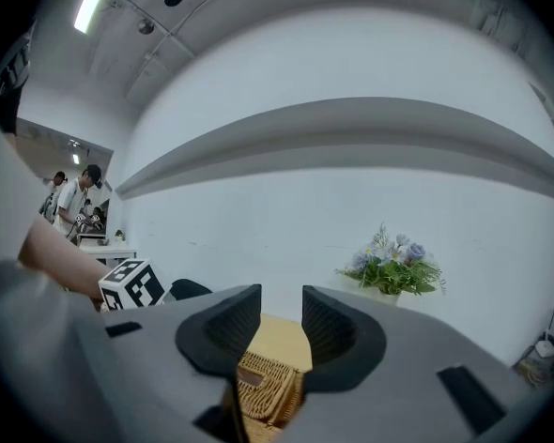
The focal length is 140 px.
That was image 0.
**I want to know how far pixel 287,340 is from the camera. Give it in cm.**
36.7

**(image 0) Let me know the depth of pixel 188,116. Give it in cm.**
62.2

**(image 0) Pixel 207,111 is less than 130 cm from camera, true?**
yes

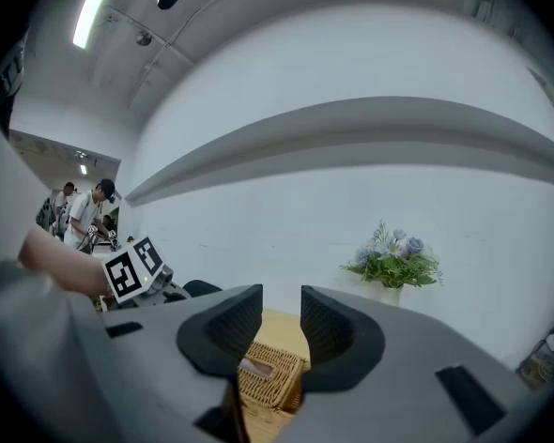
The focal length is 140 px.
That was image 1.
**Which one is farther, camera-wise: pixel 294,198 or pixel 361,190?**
pixel 294,198

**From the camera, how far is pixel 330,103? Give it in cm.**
34.2

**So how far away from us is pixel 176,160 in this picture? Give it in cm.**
72.2

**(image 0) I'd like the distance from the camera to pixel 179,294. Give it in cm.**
60.1

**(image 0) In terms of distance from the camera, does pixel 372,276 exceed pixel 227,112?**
no

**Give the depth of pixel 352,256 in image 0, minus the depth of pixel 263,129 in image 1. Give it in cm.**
-8.0

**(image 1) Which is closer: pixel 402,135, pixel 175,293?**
pixel 175,293

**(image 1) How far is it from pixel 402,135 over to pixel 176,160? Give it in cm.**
113.7

